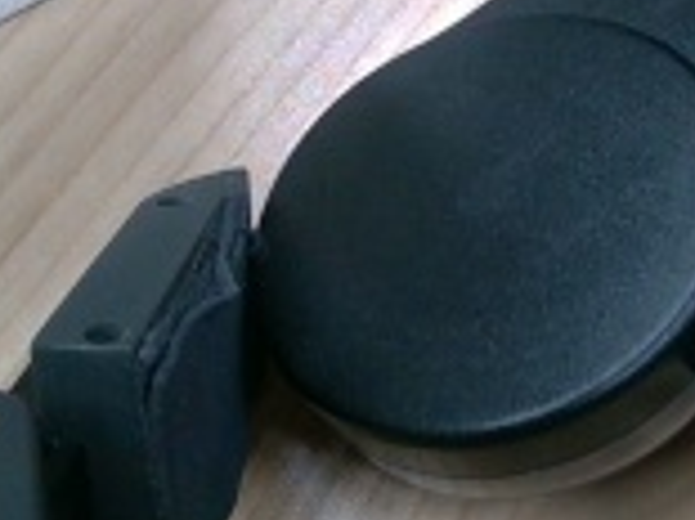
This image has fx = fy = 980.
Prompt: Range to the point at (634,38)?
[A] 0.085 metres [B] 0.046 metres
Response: A

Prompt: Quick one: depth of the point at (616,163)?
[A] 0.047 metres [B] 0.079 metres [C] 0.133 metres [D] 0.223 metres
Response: B

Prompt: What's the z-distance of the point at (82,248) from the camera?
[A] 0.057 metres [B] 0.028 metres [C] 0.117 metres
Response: C

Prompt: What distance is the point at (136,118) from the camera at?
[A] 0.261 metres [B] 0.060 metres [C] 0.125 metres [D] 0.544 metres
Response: C

